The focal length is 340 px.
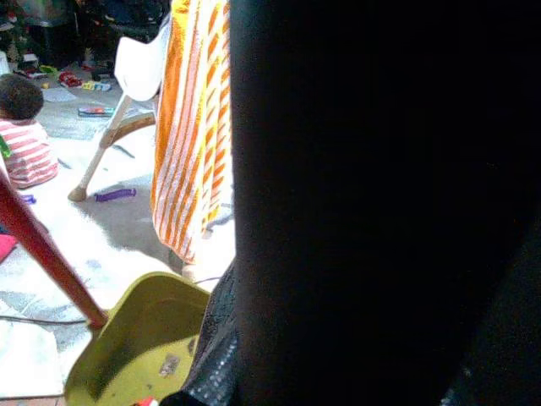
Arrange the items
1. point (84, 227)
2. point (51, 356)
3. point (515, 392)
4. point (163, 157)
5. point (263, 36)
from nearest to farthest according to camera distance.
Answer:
point (263, 36), point (515, 392), point (51, 356), point (163, 157), point (84, 227)

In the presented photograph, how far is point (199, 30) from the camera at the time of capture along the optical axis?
85.3 cm

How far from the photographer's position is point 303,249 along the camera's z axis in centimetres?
5.4

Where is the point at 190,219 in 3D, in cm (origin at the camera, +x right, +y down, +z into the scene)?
(-24.5, 6.6, 102.5)

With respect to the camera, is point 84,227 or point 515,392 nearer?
point 515,392

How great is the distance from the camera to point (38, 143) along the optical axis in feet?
4.172

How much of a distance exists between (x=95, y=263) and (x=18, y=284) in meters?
0.197

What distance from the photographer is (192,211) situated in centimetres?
101.8

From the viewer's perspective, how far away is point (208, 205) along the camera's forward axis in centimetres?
110.1

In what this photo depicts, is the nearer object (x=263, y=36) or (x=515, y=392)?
(x=263, y=36)

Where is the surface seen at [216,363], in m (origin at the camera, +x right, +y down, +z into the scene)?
(-0.011, 0.033, 0.068)

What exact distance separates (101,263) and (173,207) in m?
0.297

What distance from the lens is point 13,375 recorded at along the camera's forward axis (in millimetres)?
767

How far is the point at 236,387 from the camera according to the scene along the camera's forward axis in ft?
0.219

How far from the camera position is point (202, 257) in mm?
1160

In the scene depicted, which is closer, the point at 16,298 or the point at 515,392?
the point at 515,392

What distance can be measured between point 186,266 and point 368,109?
1.122 meters

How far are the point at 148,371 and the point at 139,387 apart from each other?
0.092 feet

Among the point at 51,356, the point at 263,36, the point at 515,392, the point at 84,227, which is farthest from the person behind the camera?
the point at 84,227

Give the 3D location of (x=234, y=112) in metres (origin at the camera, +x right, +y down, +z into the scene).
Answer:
(-0.006, -0.013, 0.051)

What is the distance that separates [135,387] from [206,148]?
62.9 cm

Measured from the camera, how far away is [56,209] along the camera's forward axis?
1.235m

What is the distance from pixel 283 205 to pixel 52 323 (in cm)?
104.8
